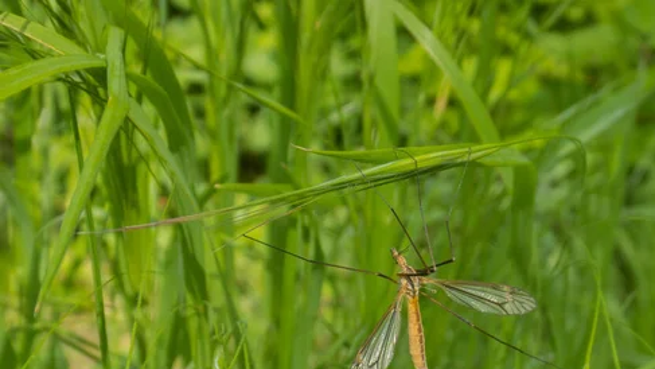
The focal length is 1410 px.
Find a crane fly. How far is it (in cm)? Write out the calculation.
Position in the image: (413, 292)
Endpoints: (244, 236), (534, 300)
Size in pixels = √((534 − 244)² + (300 − 236)²) = 297 px
Real size ≈ 5.7 cm
Depth = focal length × real size ÷ size in pixels = 1410 × 5.7 ÷ 297 = 27.1 cm
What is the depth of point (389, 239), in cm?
28.9
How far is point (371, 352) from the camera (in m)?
0.259
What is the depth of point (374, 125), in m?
0.291
